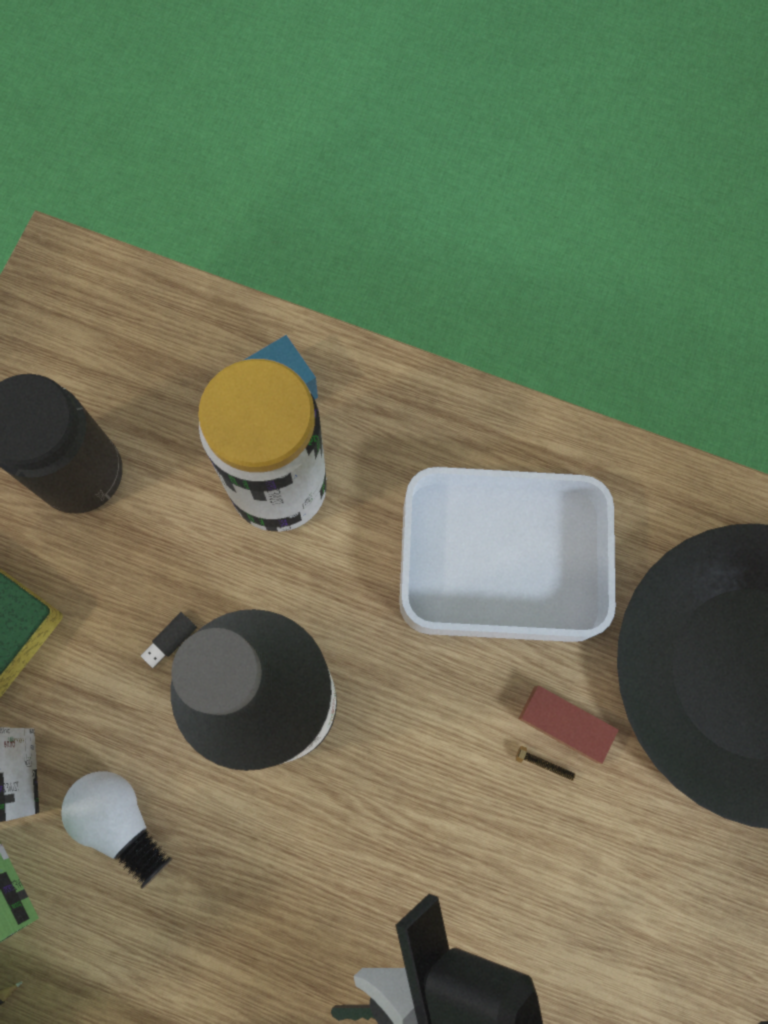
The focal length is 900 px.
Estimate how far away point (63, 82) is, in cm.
143.4
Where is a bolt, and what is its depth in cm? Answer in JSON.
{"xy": [543, 763], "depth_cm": 60.0}
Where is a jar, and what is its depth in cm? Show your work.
Pixel: (265, 443)
Endpoints: (216, 470), (319, 418)
Apparent span = sqrt((319 - 216)^2 + (470 - 418)^2) = 115 px
Real span ≈ 6.5 cm
Depth = focal length * real span / apparent span = 900 * 6.5 / 115 = 50.9 cm
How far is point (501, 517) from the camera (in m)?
0.65
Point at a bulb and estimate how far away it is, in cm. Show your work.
Pixel: (112, 824)
Endpoints: (74, 783), (158, 872)
Apparent span = sqrt((158 - 74)^2 + (872 - 783)^2) = 122 px
Real span ≈ 7.6 cm
Depth = focal length * real span / apparent span = 900 * 7.6 / 122 = 56.1 cm
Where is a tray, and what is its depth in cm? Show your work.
Pixel: (507, 555)
Endpoints: (505, 637), (513, 471)
Apparent span = sqrt((513 - 505)^2 + (637 - 471)^2) = 166 px
Real span ≈ 11.4 cm
Depth = focal length * real span / apparent span = 900 * 11.4 / 166 = 61.8 cm
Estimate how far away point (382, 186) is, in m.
1.41
